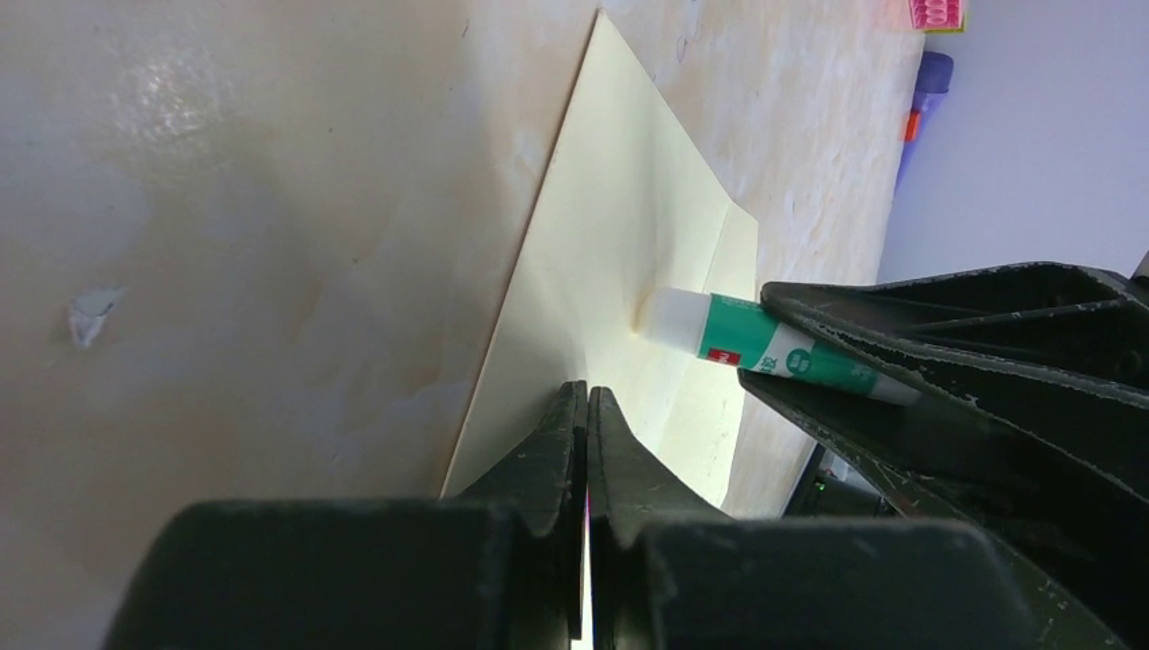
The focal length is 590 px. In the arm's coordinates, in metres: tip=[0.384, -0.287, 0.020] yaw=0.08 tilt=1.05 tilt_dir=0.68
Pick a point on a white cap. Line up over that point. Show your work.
White cap: pixel (676, 310)
Where the gripper would land: (565, 394)
Error right in the image ≈ 0.034 m
Error up in the image ≈ 0.016 m
Image right, in the arm's axes = (cos(yaw), sin(yaw)) = (cos(0.08), sin(0.08)) = (0.997, 0.080)
Image up, in the arm's axes = (-sin(yaw), cos(yaw)) = (-0.080, 0.997)
Move = error right × image right + error up × image up = 0.034 × (0.997, 0.080) + 0.016 × (-0.080, 0.997) = (0.033, 0.019) m
New position = tip + move = (0.384, -0.287) + (0.033, 0.019) = (0.417, -0.268) m
Length of the move = √(0.033² + 0.019²) = 0.038 m
Lined up before the move (within 0.02 m)? 0.038 ≥ 0.02, so no
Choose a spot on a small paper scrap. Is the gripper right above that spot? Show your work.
Small paper scrap: pixel (90, 310)
Where the gripper would land: (565, 394)
Error right in the image ≈ -0.091 m
Error up in the image ≈ 0.048 m
Image right, in the arm's axes = (cos(yaw), sin(yaw)) = (cos(0.08), sin(0.08)) = (0.997, 0.080)
Image up, in the arm's axes = (-sin(yaw), cos(yaw)) = (-0.080, 0.997)
Move = error right × image right + error up × image up = -0.091 × (0.997, 0.080) + 0.048 × (-0.080, 0.997) = (-0.095, 0.041) m
New position = tip + move = (0.384, -0.287) + (-0.095, 0.041) = (0.289, -0.246) m
Length of the move = √((-0.095)² + 0.041²) = 0.103 m
Lined up (within 0.02 m)? 0.103 ≥ 0.02, so no
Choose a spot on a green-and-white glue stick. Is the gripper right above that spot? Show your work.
Green-and-white glue stick: pixel (716, 325)
Where the gripper would land: (565, 394)
Error right in the image ≈ 0.035 m
Error up in the image ≈ 0.014 m
Image right, in the arm's axes = (cos(yaw), sin(yaw)) = (cos(0.08), sin(0.08)) = (0.997, 0.080)
Image up, in the arm's axes = (-sin(yaw), cos(yaw)) = (-0.080, 0.997)
Move = error right × image right + error up × image up = 0.035 × (0.997, 0.080) + 0.014 × (-0.080, 0.997) = (0.034, 0.017) m
New position = tip + move = (0.384, -0.287) + (0.034, 0.017) = (0.418, -0.270) m
Length of the move = √(0.034² + 0.017²) = 0.038 m
Lined up (within 0.02 m)? 0.038 ≥ 0.02, so no
